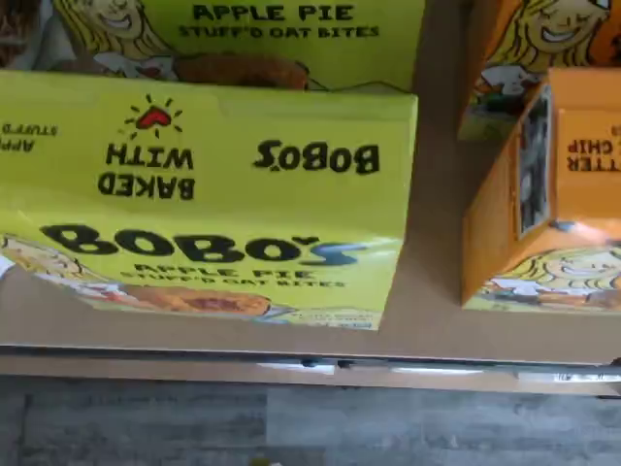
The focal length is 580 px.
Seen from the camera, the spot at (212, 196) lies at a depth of 17.2 cm.
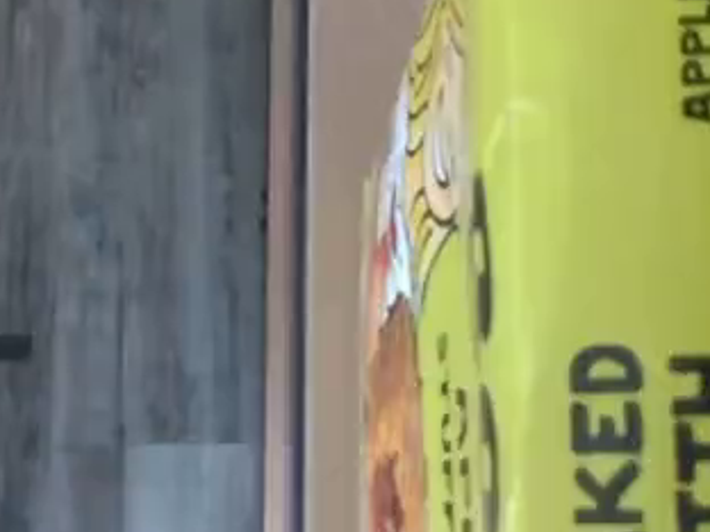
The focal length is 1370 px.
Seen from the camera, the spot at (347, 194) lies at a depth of 29.4 cm.
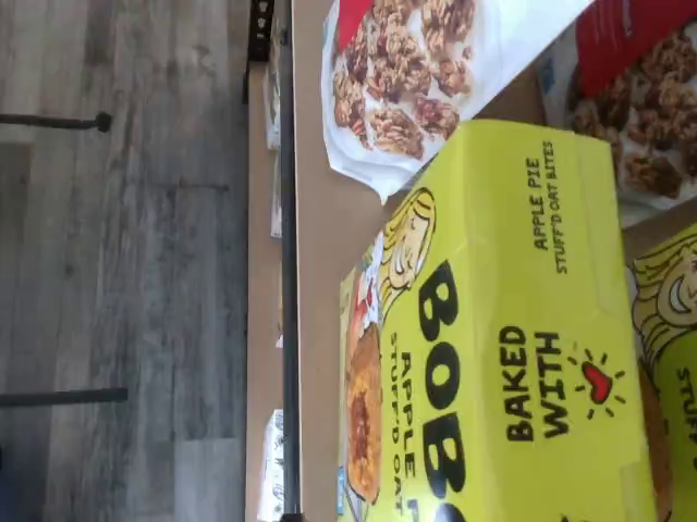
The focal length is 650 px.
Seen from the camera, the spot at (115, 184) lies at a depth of 109.8 cm.
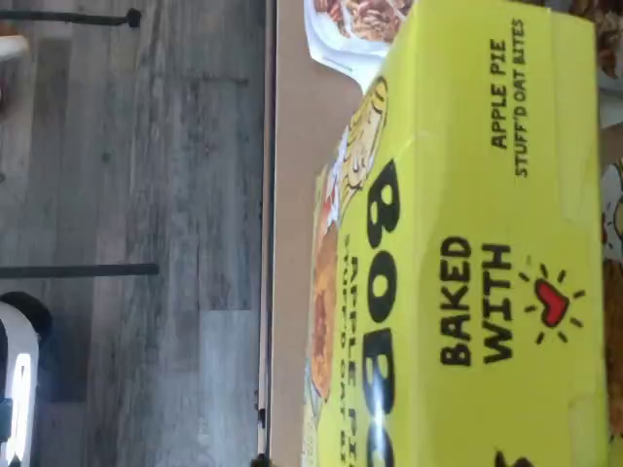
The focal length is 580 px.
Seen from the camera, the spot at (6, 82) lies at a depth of 103.9 cm.
